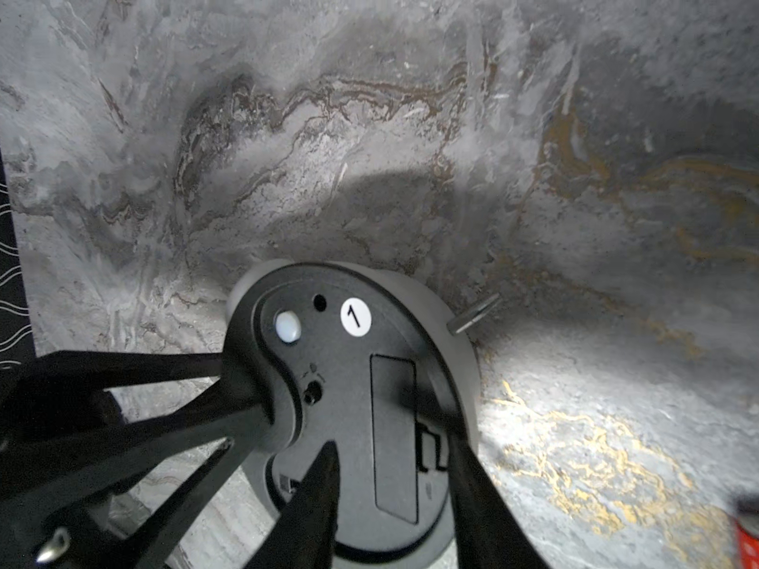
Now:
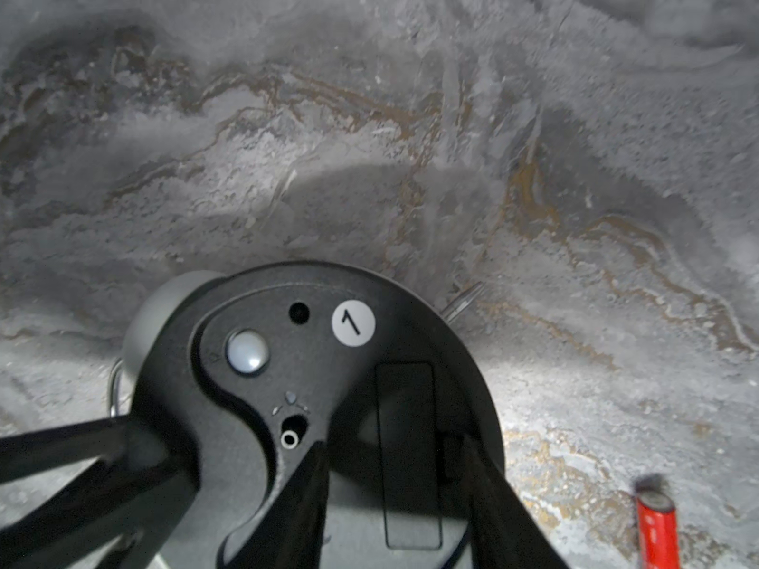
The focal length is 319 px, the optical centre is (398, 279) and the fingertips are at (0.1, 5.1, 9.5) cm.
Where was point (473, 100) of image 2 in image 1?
[499, 59]
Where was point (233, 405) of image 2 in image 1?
[277, 364]
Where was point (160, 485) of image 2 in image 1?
[243, 410]
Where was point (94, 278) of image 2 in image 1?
[231, 262]
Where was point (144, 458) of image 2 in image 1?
[232, 389]
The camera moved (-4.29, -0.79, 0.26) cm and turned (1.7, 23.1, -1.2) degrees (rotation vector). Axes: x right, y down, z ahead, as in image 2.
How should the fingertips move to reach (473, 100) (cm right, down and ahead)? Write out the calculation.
Same point in image 1: (499, 59)
Lens distortion: small
Without the rotation = (499, 59) rotated by (-1.7, -23.1, 1.2) degrees = (371, 83)
Shift in x = 371 - 473 = -102 px
Pixels from centre = 371 - 398 = -27 px
Depth = (focal length * move right - pixels from centre * move ahead) / shift = (319 * (-4.29) - (-27) * 0.26) / (-102) = (-1368.51 - (-7.02)) / (-102) = -1361.49 / (-102) = 13.3 cm
Right of the camera ≈ 3.2 cm
Down from the camera ≈ -6.9 cm
Offset = (right, down, depth) - fingertips = (3.2, -6.9, 13.3) - (0.1, 5.1, 9.5) = (3.1, -12.0, 3.8) cm
Between the fingers? no
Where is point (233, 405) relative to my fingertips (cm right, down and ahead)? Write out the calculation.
Same point in image 1: (277, 364)
Lens distortion: small
Without the rotation = (277, 364) rotated by (-1.7, -23.1, 1.2) degrees = (86, 397)
Shift in x = 86 - 233 = -147 px
Pixels from centre = 86 - 398 = -312 px
Depth = (focal length * move right - pixels from centre * move ahead) / shift = (319 * (-4.29) - (-312) * 0.26) / (-147) = (-1368.51 - (-81.12)) / (-147) = -1287.39 / (-147) = 8.8 cm
Right of the camera ≈ -4.5 cm
Down from the camera ≈ 3.2 cm
Offset = (right, down, depth) - fingertips = (-4.5, 3.2, 8.8) - (0.1, 5.1, 9.5) = (-4.6, -1.9, -0.7) cm
Between the fingers? no
